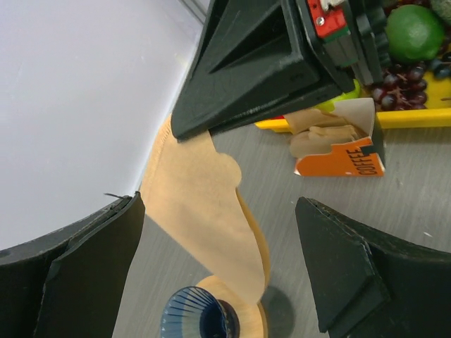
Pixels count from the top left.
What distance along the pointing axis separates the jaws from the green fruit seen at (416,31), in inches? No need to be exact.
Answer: ~11 in
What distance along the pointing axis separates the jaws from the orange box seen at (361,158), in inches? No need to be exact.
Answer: ~6 in
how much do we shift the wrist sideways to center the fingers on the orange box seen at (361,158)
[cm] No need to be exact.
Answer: 18 cm right
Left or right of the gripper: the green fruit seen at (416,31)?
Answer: Right
